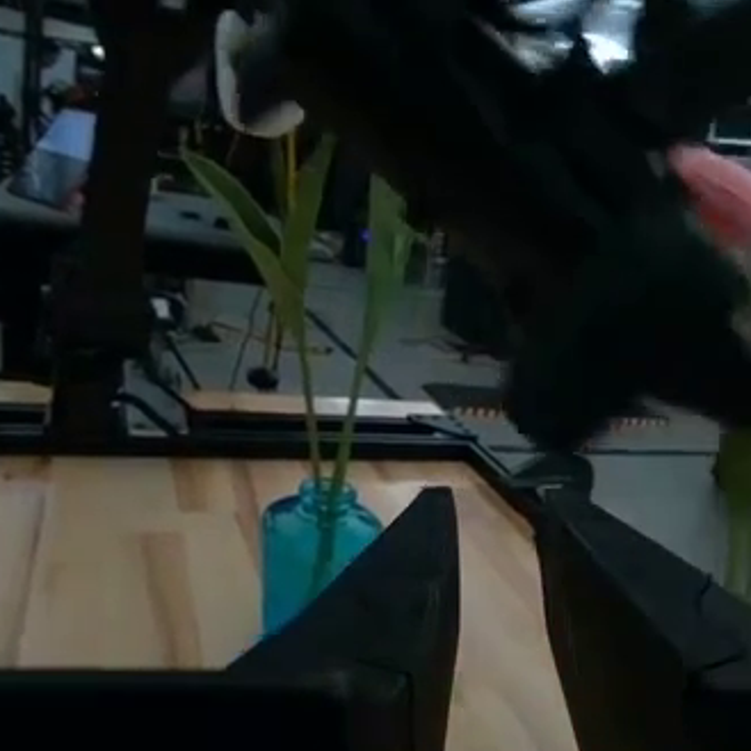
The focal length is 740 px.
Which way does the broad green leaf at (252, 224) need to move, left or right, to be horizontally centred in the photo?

right

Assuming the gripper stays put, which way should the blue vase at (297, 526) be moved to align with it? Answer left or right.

right

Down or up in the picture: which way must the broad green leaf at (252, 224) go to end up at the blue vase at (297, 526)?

down

